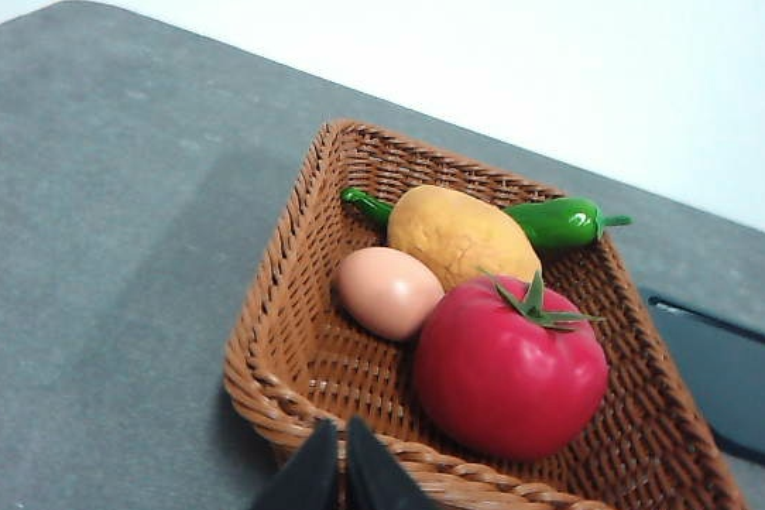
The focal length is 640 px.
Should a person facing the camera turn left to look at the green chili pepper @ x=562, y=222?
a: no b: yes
b
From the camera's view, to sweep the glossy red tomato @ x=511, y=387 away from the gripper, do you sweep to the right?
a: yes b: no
a
